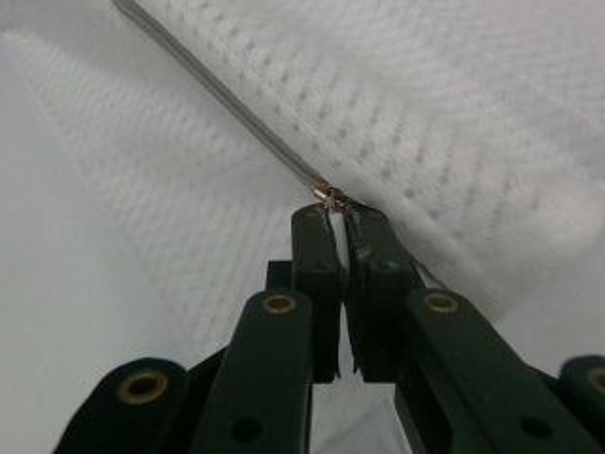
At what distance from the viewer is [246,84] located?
0.130 meters

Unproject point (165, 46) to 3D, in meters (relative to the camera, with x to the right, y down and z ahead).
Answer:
(-0.056, -0.074, 0.169)

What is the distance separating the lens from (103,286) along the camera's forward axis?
0.154 m

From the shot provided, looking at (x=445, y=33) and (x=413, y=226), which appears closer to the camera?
(x=413, y=226)

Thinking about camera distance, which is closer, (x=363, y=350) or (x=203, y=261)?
(x=363, y=350)

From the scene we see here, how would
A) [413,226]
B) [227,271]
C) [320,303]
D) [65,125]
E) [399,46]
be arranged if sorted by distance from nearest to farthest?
1. [320,303]
2. [413,226]
3. [227,271]
4. [399,46]
5. [65,125]

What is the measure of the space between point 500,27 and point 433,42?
0.024 metres

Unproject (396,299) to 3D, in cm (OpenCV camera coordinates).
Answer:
(1.7, 1.3, 7.6)

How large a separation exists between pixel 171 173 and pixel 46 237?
6.2cm

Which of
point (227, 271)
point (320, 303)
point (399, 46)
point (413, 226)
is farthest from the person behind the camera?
point (399, 46)

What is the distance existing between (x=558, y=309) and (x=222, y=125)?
0.414 ft

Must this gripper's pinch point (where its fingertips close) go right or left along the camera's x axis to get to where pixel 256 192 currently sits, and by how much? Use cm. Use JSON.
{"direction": "left", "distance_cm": 2.7}

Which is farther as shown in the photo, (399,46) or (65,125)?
(65,125)

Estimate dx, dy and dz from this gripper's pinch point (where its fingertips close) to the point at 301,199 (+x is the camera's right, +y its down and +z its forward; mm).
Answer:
(-11, -15, 19)

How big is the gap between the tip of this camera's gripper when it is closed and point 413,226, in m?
0.021

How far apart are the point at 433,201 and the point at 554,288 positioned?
5.4 cm

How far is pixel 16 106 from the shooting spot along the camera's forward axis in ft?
0.657

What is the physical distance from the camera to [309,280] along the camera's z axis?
7.6 centimetres

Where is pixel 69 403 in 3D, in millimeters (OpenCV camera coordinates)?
(-80, 60, 141)

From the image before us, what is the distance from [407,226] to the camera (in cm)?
10.0

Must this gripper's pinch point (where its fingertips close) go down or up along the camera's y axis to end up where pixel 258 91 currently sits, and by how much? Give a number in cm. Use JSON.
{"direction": "up", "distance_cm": 4.8}

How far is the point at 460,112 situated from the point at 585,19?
0.188 feet

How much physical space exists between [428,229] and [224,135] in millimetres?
84

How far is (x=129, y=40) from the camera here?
181 millimetres

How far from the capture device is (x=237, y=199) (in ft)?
0.457

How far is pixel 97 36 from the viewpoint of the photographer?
0.638 ft

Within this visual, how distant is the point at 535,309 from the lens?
12.1cm
